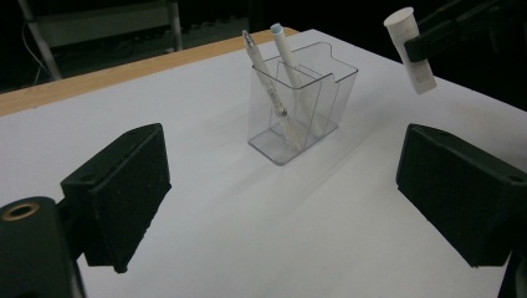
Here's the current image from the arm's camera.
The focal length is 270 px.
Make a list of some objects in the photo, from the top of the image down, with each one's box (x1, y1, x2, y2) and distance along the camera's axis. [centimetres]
1. white pen: [271, 22, 323, 137], 29.4 cm
2. white pen: [242, 30, 302, 150], 29.5 cm
3. clear plastic pen holder: [249, 42, 358, 165], 27.6 cm

